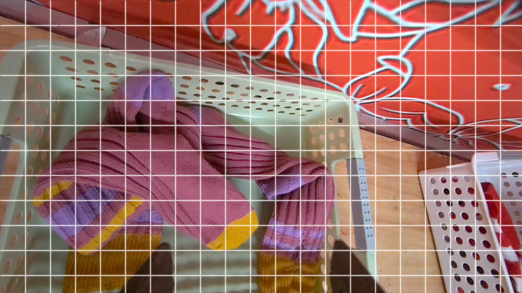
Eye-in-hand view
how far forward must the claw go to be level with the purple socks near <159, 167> Around 9.3 cm
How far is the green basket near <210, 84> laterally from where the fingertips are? 3.7 cm left
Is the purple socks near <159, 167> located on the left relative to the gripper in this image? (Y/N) Y
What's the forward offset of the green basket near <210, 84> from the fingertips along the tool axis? Around 15.3 cm
